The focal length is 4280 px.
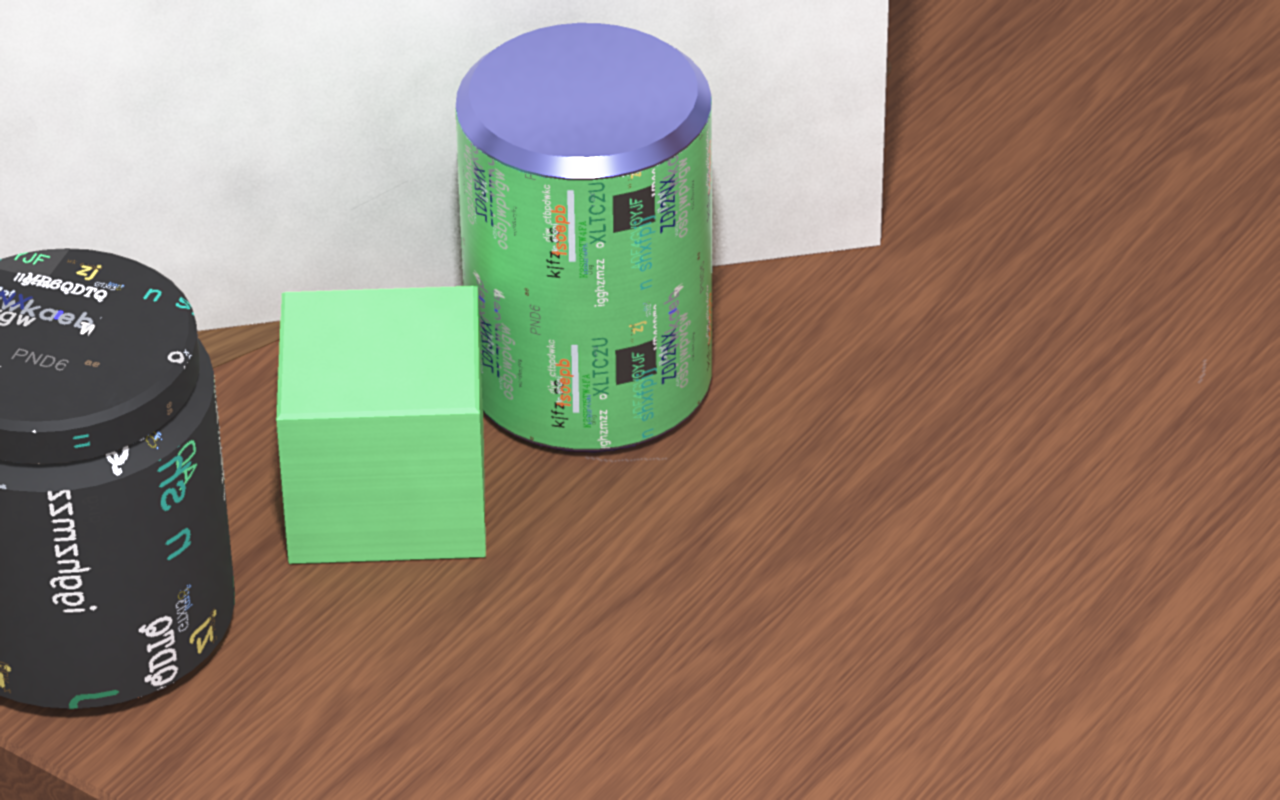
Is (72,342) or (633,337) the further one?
(633,337)

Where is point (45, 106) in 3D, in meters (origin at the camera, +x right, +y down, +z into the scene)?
(-0.175, -0.086, 1.260)

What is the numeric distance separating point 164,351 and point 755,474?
0.205 m

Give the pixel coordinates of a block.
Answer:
(381, 424)

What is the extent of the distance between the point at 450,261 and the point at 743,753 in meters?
0.219

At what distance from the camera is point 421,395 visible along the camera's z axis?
1.212 m

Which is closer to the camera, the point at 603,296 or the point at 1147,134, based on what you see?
the point at 603,296

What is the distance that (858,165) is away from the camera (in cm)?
133.1

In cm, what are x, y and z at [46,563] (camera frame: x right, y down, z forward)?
(-16.0, 4.4, 115.4)

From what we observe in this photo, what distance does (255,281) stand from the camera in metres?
1.316

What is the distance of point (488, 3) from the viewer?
1266mm

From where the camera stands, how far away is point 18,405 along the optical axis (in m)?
1.134

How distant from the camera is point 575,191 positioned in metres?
1.211

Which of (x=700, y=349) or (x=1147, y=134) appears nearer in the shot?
(x=700, y=349)

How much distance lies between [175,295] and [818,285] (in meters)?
0.250

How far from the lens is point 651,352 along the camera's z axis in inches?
49.44

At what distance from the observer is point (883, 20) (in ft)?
4.257

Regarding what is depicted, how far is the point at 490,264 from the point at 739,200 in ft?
0.385
